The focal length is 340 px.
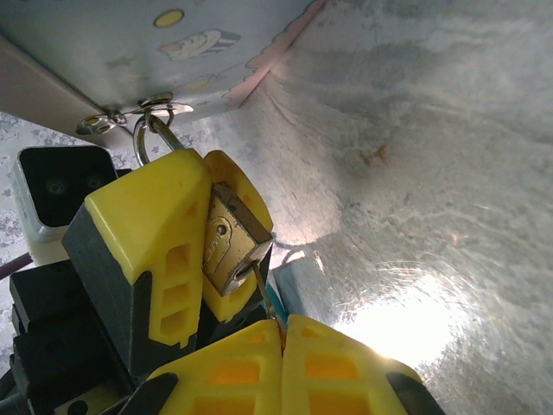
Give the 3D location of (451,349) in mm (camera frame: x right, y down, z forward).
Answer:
(40, 33, 77)

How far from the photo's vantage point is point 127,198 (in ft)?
0.274

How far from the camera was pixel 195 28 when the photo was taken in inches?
2.83

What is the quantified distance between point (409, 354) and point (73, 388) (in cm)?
10.9

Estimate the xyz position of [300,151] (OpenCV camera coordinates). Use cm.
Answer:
(0.8, -2.1, 12.7)

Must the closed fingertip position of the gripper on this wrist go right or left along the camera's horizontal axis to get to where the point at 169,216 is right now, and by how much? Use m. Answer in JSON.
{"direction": "left", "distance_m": 0.027}

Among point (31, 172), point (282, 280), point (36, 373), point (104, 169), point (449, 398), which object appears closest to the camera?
point (449, 398)

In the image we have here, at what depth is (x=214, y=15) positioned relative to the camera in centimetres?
6.9

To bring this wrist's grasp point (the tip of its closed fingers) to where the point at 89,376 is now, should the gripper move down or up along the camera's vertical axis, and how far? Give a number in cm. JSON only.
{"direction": "down", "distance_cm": 2.1}

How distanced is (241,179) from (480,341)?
7.1 cm

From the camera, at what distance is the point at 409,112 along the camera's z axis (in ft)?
0.207

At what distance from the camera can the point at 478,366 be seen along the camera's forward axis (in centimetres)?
6.9

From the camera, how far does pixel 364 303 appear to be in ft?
0.388

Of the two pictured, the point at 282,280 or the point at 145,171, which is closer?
the point at 145,171

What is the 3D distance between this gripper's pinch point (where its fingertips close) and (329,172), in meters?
0.051

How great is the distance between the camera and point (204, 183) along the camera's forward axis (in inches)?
3.47

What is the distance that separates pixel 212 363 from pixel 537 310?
59 millimetres

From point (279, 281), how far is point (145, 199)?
0.665 feet

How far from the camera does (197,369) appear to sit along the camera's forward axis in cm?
6.6

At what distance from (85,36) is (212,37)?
2.8 centimetres

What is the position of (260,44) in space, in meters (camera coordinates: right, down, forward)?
(-0.005, -0.045, 0.093)

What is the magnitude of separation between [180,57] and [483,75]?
0.223 feet

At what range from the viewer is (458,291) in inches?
2.66

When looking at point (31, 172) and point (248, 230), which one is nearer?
point (248, 230)

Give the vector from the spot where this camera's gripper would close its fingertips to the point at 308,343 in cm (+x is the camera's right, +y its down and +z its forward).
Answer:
(0.6, -0.5, -1.8)

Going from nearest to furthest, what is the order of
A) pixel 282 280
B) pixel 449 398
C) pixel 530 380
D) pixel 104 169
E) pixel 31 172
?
pixel 530 380 < pixel 449 398 < pixel 31 172 < pixel 104 169 < pixel 282 280

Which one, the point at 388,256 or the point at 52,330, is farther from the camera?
the point at 52,330
